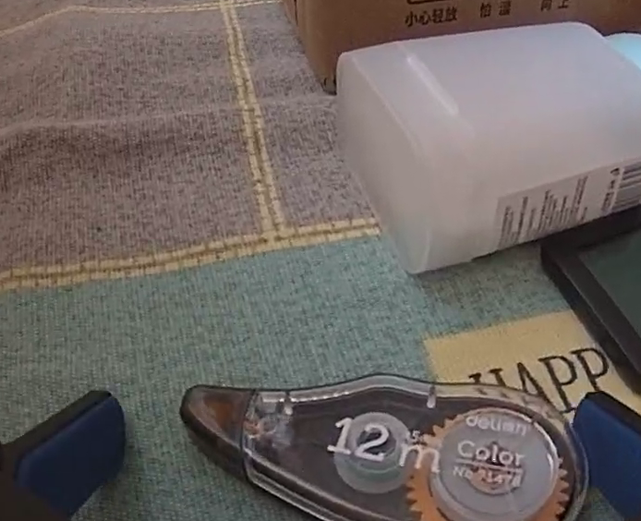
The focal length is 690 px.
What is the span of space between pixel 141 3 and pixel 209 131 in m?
0.112

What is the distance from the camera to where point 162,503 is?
0.459 ft

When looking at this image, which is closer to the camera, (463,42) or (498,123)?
(498,123)

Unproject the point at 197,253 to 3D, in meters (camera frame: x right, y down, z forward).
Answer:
(-0.034, -0.002, 0.191)

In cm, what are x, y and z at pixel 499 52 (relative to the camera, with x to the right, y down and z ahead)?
(5.0, -5.8, 18.2)

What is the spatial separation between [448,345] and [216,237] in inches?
2.83

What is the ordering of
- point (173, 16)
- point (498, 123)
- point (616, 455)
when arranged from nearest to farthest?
point (616, 455) < point (498, 123) < point (173, 16)

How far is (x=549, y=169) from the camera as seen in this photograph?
16.3 cm

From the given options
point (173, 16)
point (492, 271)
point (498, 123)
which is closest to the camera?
point (498, 123)

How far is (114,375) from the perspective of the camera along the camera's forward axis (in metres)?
0.161

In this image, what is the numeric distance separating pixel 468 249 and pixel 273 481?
0.076 meters

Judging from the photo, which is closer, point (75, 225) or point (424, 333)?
point (424, 333)

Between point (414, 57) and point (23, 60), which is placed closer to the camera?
point (414, 57)

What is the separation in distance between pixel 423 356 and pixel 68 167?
12.7 centimetres

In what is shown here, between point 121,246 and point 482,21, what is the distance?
0.472ft

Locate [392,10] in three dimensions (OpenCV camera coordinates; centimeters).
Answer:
(2.3, -8.2, 21.6)

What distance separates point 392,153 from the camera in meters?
0.170

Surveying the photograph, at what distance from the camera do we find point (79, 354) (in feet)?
0.545

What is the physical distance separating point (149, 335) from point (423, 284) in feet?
0.238

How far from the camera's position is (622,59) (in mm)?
183

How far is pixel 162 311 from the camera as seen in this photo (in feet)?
0.581

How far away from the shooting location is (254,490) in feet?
0.467

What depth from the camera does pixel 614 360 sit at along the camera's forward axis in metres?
0.158
